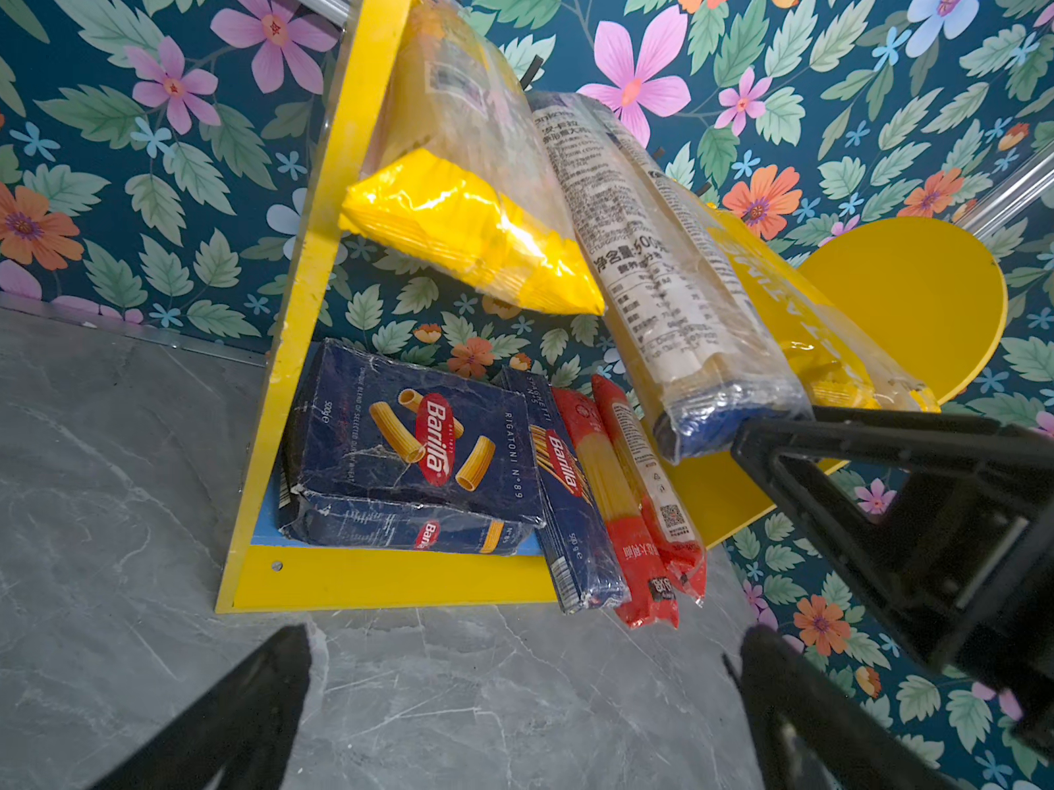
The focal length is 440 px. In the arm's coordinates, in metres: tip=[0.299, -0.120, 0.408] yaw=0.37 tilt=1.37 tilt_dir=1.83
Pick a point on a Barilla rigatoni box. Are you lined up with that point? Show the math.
Barilla rigatoni box: at (414, 438)
Spot straight below the gripper: below the image
Gap right in the image: about 0.002 m
Gap up in the image: about 0.220 m
Image right, in the arm's axes = (cos(yaw), sin(yaw)) = (cos(0.37), sin(0.37)) = (0.932, 0.362)
Image up, in the arm's axes = (-sin(yaw), cos(yaw)) = (-0.362, 0.932)
Move = gap right * image right + gap up * image up = 0.002 * (0.932, 0.362) + 0.220 * (-0.362, 0.932) = (-0.078, 0.206) m
Goal = tip + move = (0.299, -0.120) + (-0.078, 0.206) = (0.221, 0.086) m
Length of the move = sqrt((-0.078)^2 + 0.206^2) = 0.220 m
Lined up (within 0.02 m)? 0.220 >= 0.02, so no
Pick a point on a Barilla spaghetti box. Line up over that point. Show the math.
Barilla spaghetti box: at (564, 492)
Spot straight below the gripper: below the image
Gap right in the image: about 0.163 m
Gap up in the image: about 0.247 m
Image right, in the arm's axes = (cos(yaw), sin(yaw)) = (cos(0.37), sin(0.37)) = (0.932, 0.362)
Image up, in the arm's axes = (-sin(yaw), cos(yaw)) = (-0.362, 0.932)
Move = gap right * image right + gap up * image up = 0.163 * (0.932, 0.362) + 0.247 * (-0.362, 0.932) = (0.063, 0.289) m
Goal = tip + move = (0.299, -0.120) + (0.063, 0.289) = (0.362, 0.169) m
Length of the move = sqrt(0.063^2 + 0.289^2) = 0.296 m
Lined up to begin with (within 0.02 m)? 0.296 >= 0.02, so no
